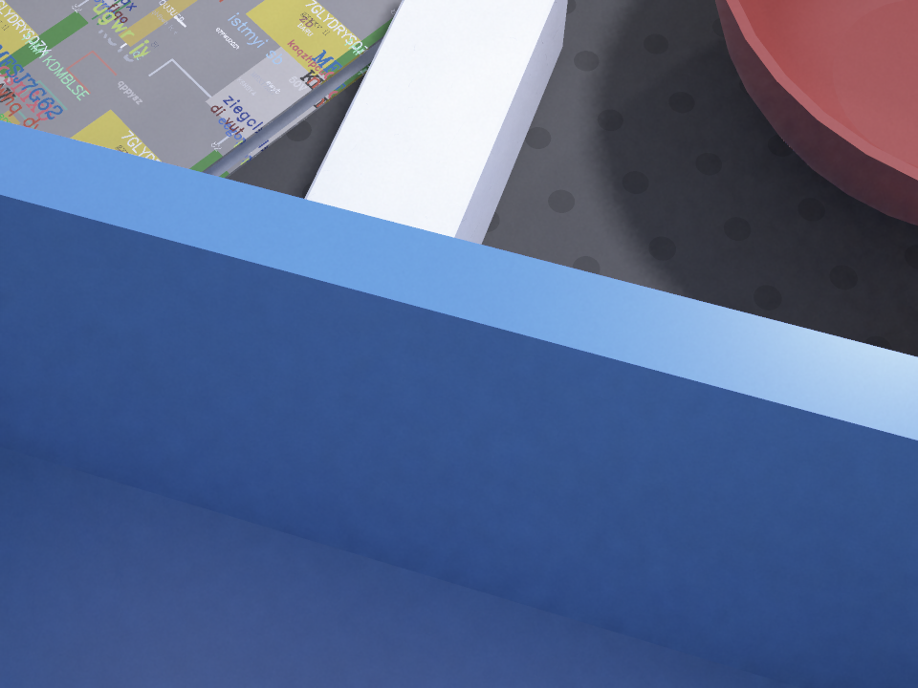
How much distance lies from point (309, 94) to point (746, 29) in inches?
5.25

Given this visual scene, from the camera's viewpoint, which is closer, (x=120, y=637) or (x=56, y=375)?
(x=56, y=375)

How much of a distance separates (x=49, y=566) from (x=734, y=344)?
0.218 m

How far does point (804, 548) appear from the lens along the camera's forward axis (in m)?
0.162

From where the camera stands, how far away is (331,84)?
0.337 m

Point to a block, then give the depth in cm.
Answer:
(443, 114), 28.7 cm

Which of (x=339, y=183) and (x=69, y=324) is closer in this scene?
(x=69, y=324)

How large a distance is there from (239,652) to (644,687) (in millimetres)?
102

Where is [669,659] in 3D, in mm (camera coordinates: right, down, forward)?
(53, 79, 268)

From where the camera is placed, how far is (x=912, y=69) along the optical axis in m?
0.336

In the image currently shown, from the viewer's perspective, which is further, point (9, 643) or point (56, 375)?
point (9, 643)

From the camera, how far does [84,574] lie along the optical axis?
279mm

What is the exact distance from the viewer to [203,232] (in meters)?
0.127

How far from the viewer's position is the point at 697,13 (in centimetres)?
35.1

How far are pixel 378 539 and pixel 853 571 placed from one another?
4.69 inches

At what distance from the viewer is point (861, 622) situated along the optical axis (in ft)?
0.628

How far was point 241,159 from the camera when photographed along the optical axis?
330 millimetres

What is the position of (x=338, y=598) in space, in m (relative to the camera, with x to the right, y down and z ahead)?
(-0.031, 0.065, 0.275)
